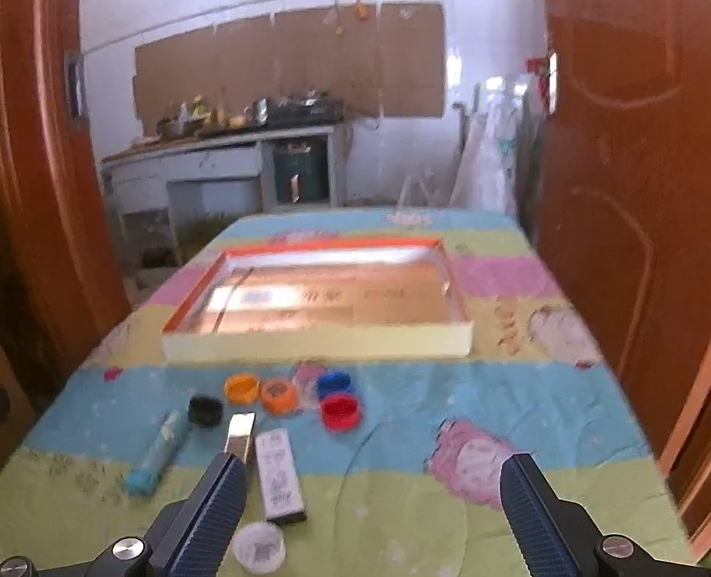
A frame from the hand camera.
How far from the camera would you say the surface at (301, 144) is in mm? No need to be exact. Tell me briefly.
That's 1931mm.
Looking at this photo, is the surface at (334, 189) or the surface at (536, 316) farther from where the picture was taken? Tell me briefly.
The surface at (334, 189), I'd say.
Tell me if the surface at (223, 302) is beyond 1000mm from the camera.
no
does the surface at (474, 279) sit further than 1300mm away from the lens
no
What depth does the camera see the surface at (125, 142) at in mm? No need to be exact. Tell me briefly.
Depth: 2373mm.
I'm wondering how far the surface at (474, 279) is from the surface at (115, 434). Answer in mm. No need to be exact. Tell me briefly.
Approximately 441mm.
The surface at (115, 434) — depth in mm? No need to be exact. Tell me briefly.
Approximately 312mm.
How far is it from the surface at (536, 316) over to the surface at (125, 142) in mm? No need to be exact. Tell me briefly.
Somewhere around 2724mm.
